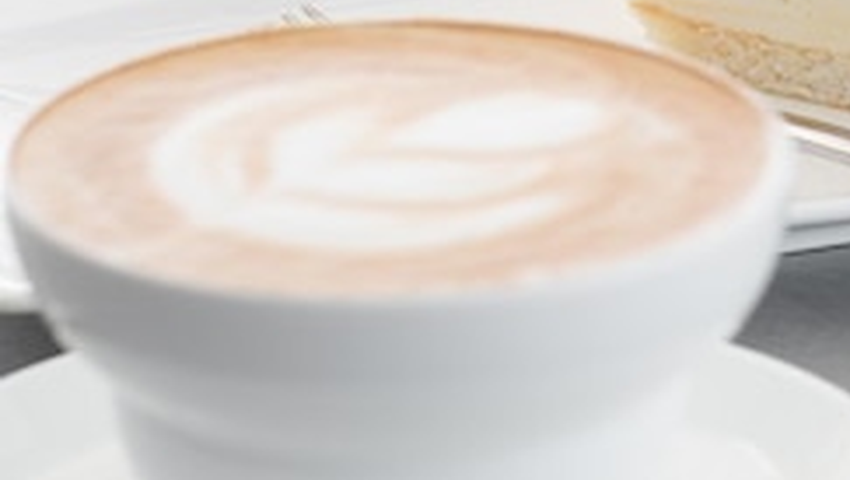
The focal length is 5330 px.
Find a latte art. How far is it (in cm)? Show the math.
Location: (386, 159)
Edge pixels: (15, 173), (757, 145)
Span in pixels = sqrt((757 - 15)^2 + (173 - 145)^2) = 743 px
True span ≈ 9.6 cm
Depth = focal length * true span / span in pixels = 5330 * 9.6 / 743 = 68.9 cm
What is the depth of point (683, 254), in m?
0.668
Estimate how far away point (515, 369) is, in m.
0.664
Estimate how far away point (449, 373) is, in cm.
66.2
